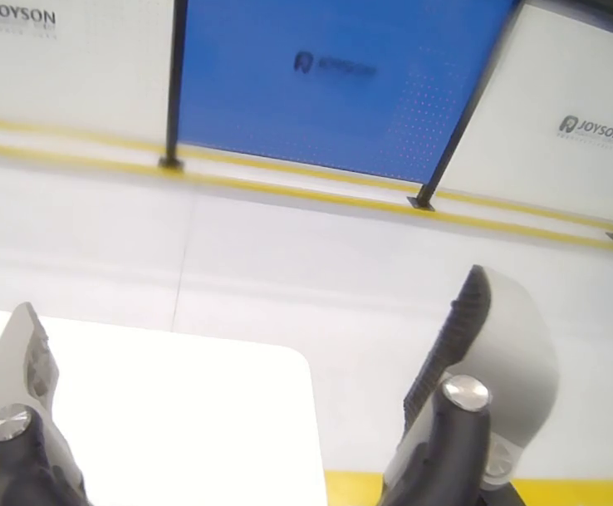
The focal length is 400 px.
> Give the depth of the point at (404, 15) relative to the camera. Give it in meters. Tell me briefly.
The camera is separated from the point at (404, 15) by 1.869 meters.
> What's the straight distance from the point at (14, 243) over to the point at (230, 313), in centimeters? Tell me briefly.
The distance from the point at (14, 243) to the point at (230, 313) is 85.6 centimeters.
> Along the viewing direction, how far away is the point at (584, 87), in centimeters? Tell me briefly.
From where the picture was taken, the point at (584, 87) is about 217.0 centimeters away.
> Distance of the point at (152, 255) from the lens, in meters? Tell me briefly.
The camera sees the point at (152, 255) at a depth of 1.498 meters.
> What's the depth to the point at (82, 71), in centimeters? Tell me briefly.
The range from the camera to the point at (82, 71) is 179.7 centimeters.
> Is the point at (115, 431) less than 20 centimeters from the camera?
no
